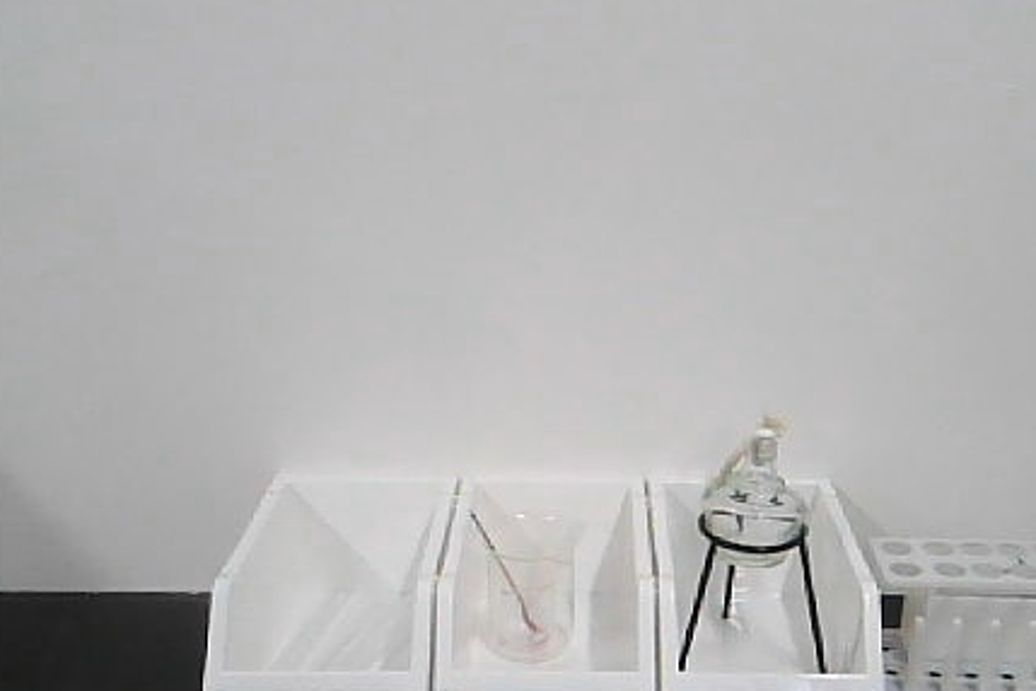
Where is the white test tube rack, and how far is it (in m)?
(1003, 626), 0.925 m
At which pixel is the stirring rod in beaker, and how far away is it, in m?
(520, 597), 0.988 m
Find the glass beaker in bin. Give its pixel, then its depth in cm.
(530, 549), 101.5 cm
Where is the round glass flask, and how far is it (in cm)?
(757, 515), 90.6 cm
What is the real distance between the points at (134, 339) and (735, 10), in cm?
53.6
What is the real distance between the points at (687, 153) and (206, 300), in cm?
39.6
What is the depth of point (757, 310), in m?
0.943
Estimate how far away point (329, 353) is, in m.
0.961
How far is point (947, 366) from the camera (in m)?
0.961
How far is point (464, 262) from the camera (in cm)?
93.6
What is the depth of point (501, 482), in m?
1.004
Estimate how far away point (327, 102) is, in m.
0.887
